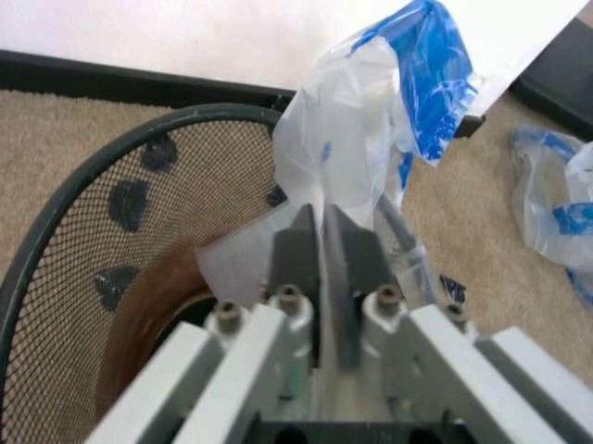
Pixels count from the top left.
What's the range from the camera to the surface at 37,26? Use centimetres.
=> Roughly 37.1 centimetres.
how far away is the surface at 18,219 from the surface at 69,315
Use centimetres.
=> Roughly 11.8 centimetres.
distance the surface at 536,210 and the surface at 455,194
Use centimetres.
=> Roughly 18.5 centimetres.
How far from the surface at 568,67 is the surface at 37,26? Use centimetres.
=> Roughly 126.0 centimetres.
